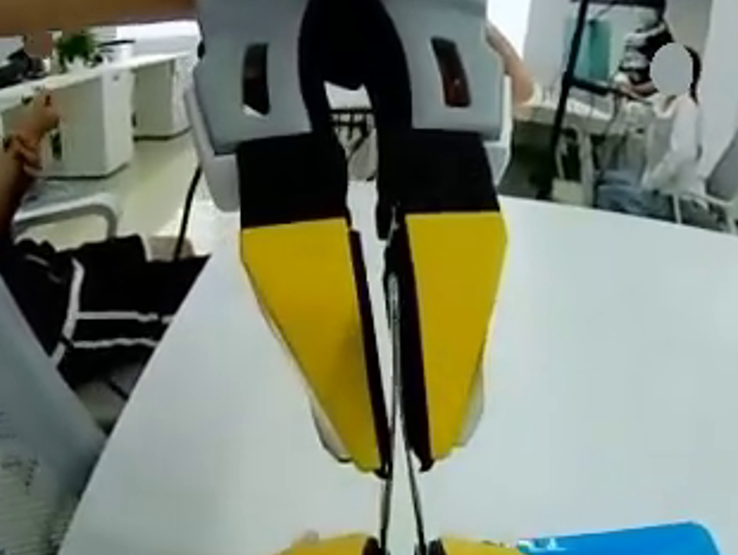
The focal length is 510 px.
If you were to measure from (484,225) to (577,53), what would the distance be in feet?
6.469

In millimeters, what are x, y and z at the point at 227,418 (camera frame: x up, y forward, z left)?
(-92, 317, 95)

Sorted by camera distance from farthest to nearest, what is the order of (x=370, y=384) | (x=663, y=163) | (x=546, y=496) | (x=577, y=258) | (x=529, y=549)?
1. (x=663, y=163)
2. (x=577, y=258)
3. (x=546, y=496)
4. (x=529, y=549)
5. (x=370, y=384)

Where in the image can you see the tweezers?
(401, 501)

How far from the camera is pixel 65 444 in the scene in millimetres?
263

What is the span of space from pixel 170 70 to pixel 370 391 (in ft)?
13.954

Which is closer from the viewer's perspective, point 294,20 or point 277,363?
point 294,20

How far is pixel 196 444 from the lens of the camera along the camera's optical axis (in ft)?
0.962

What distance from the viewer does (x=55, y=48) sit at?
9.457 feet

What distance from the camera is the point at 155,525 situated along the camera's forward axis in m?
0.236

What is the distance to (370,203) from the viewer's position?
68.6cm

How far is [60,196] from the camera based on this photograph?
2.709m

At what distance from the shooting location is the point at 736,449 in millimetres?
305

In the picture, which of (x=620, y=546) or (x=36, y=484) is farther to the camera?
(x=36, y=484)

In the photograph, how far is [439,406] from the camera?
0.295 ft

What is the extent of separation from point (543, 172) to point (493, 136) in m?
2.412

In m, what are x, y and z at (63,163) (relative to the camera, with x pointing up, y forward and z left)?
(0.833, 3.031, 2.172)

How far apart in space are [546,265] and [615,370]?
0.196 metres
